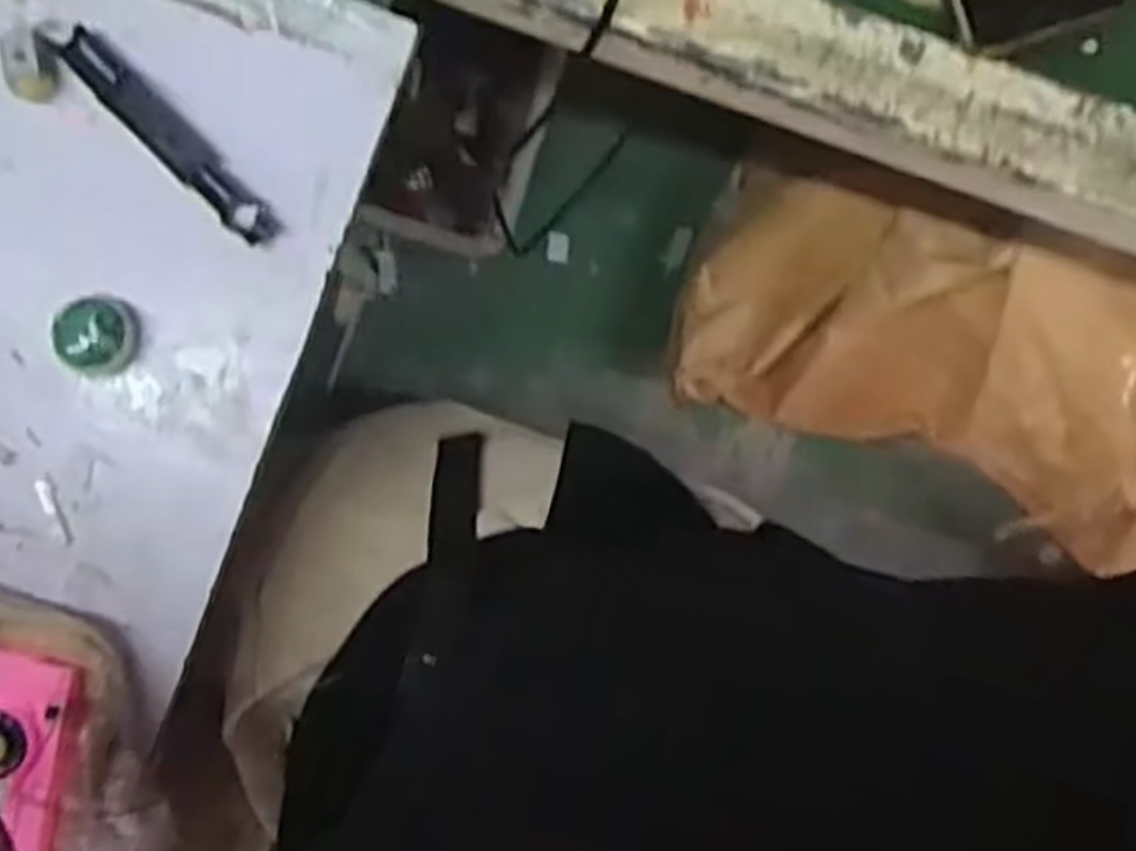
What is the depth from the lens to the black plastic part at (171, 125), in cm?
49.7
